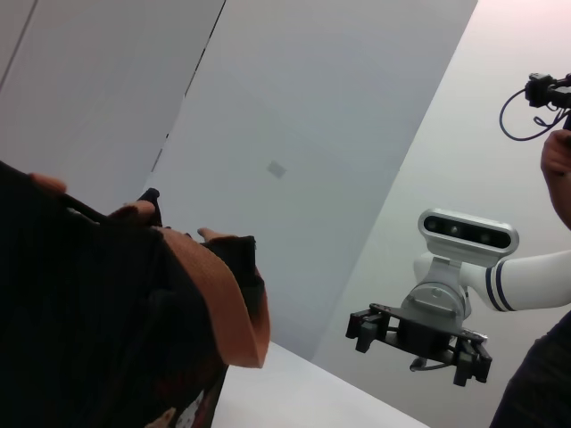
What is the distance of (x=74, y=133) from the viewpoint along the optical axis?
0.716 meters

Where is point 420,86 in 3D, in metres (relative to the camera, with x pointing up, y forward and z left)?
(0.228, 0.953, -0.246)

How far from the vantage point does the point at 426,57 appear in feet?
3.113

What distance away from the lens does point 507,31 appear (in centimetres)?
116.0

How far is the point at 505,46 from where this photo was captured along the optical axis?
1173mm

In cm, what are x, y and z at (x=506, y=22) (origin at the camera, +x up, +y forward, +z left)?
(41.2, 116.2, -48.0)

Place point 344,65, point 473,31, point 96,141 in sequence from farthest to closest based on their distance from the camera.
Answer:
1. point 473,31
2. point 344,65
3. point 96,141

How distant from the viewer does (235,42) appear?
94.2 cm

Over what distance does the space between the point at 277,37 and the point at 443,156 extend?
474 mm

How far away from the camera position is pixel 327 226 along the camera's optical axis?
3.169 feet

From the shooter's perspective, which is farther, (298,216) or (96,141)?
(298,216)

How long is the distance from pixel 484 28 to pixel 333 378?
0.815m

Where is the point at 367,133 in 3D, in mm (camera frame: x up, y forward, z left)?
(147, 956, -154)

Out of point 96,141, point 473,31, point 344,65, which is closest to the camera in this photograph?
point 96,141

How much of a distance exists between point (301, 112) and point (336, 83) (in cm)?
8.0

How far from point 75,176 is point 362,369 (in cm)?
73.7

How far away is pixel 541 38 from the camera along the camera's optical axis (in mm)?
1179

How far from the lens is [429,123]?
3.915ft

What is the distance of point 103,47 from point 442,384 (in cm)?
94.1

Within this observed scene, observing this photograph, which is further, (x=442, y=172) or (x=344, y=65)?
(x=442, y=172)

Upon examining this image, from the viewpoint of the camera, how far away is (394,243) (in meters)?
1.216

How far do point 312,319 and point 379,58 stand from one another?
0.475 meters

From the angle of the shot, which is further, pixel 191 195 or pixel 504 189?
pixel 504 189
